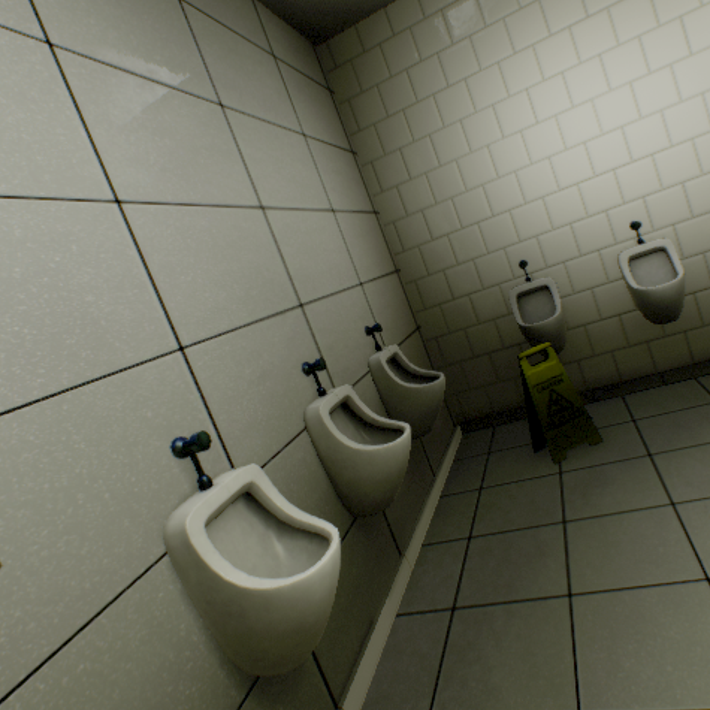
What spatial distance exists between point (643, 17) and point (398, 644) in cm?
386

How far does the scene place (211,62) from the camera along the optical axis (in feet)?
7.30

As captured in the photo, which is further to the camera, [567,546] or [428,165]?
[428,165]

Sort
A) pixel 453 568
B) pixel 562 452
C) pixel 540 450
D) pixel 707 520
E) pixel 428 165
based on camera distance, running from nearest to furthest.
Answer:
1. pixel 707 520
2. pixel 453 568
3. pixel 562 452
4. pixel 540 450
5. pixel 428 165

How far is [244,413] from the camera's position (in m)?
1.76

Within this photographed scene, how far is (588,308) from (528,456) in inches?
47.3

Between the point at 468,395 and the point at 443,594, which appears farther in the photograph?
the point at 468,395

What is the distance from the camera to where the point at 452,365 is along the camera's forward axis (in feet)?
12.8

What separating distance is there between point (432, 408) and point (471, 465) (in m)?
0.84

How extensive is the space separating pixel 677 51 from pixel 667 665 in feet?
11.2

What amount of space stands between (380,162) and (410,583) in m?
2.94

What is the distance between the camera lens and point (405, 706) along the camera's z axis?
1.76 metres

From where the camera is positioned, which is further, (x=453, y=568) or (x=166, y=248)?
(x=453, y=568)

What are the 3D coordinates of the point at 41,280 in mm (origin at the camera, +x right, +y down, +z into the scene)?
(-764, -189, 1256)

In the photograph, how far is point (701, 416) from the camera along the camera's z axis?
2.72 m

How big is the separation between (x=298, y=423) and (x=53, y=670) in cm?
109

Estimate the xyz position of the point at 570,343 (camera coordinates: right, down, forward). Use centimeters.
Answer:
(166, -9, 351)

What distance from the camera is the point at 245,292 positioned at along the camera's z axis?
6.45ft

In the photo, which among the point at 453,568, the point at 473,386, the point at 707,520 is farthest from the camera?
the point at 473,386

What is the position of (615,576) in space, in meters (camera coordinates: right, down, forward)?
(1.06, 0.89, 1.88)

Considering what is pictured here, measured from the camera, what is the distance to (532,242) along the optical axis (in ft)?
11.2

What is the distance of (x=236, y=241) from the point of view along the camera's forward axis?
2008 millimetres

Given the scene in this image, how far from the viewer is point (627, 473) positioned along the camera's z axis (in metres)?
2.50
